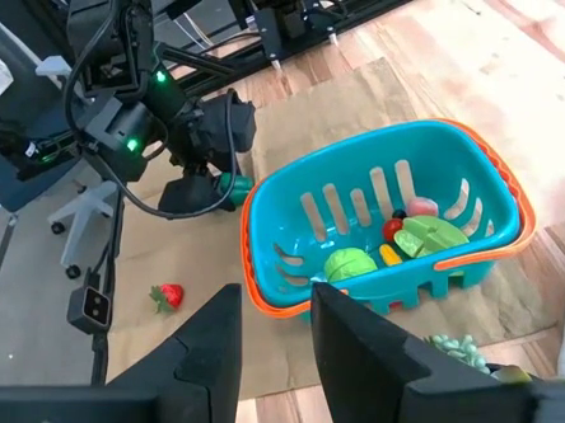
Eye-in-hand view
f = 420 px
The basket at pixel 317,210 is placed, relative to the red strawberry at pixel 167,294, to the right in this shot.
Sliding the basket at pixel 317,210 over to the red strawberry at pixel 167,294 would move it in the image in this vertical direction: down.
